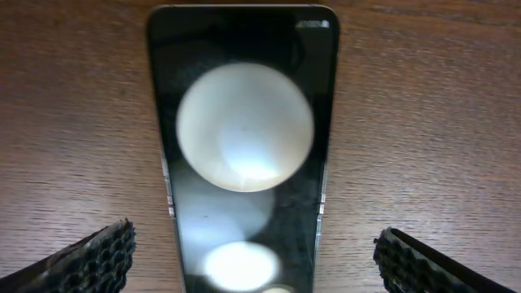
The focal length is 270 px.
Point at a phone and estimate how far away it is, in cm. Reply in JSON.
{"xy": [248, 232], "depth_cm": 13.1}
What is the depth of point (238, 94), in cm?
10.6
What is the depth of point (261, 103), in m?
0.108
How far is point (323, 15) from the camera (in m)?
0.098
